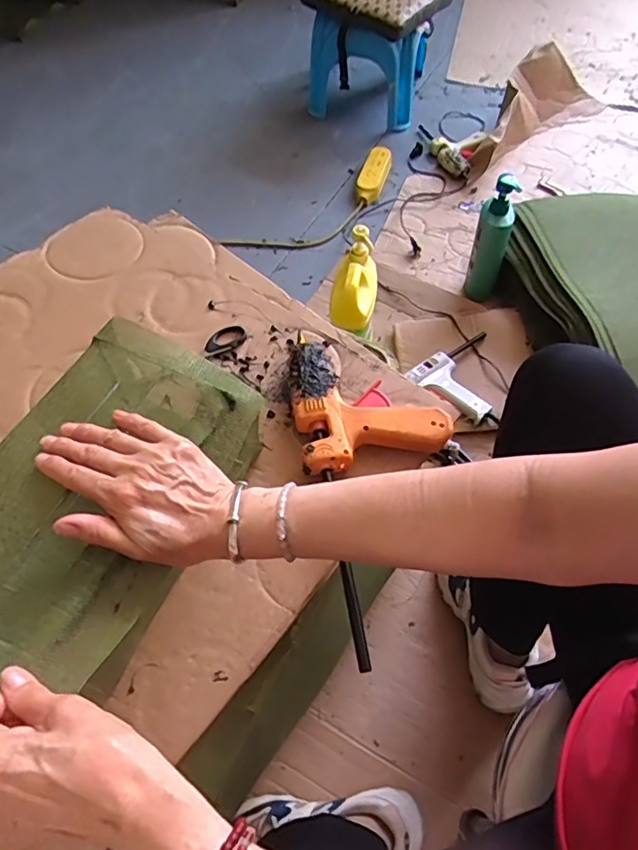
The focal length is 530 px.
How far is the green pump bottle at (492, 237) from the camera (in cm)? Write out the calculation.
Endpoints: (507, 173), (477, 301)
Physical size ≈ 26.0 cm
Apparent size = √((507 - 477)² + (301 - 173)²) = 131 px
Depth = focal length × physical size / apparent size = 530 × 26.0 / 131 = 105.2 cm
